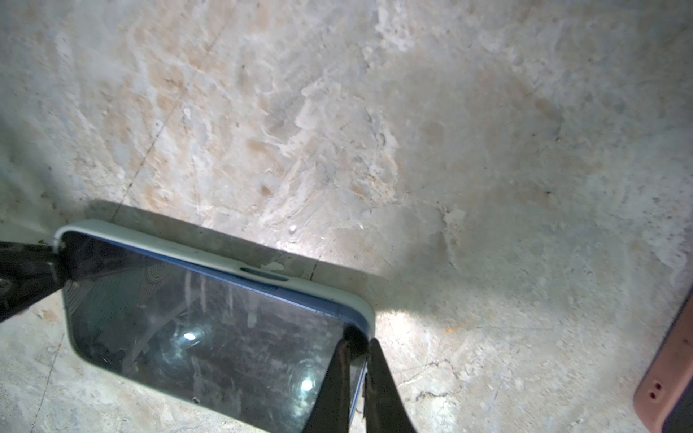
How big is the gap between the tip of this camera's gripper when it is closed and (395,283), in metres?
0.031

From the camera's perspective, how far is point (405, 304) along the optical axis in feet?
0.353

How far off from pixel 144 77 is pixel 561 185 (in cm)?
16.7

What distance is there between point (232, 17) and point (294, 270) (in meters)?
0.096

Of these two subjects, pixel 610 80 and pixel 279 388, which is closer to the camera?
pixel 610 80

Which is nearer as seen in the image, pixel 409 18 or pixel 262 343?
pixel 409 18

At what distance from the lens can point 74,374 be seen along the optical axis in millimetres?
145

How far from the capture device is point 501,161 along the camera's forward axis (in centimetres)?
9.0

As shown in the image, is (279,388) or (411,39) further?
(279,388)

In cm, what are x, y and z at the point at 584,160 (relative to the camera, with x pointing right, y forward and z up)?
(8.1, 8.6, 1.7)

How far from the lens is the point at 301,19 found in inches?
3.43

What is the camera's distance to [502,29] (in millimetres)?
80

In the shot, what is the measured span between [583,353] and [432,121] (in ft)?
0.365

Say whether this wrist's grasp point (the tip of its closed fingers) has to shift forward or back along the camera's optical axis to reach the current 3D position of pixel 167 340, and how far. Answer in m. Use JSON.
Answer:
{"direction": "forward", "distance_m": 0.019}

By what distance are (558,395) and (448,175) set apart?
0.107 metres

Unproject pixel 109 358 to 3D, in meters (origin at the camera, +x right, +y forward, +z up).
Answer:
(-0.124, 0.122, -0.068)

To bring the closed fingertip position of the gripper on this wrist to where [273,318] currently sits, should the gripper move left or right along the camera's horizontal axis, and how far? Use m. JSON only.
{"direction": "left", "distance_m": 0.034}

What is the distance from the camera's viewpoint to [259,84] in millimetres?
94

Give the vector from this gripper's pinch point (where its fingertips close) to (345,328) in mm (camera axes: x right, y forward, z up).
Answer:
(-3, 5, 6)

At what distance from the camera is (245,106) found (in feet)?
0.316

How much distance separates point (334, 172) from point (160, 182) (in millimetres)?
80

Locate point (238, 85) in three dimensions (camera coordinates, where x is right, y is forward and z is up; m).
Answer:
(-0.046, 0.095, 0.047)

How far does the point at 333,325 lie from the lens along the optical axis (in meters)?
0.099

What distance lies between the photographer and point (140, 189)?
0.364 ft

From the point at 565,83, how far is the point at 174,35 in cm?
14.3
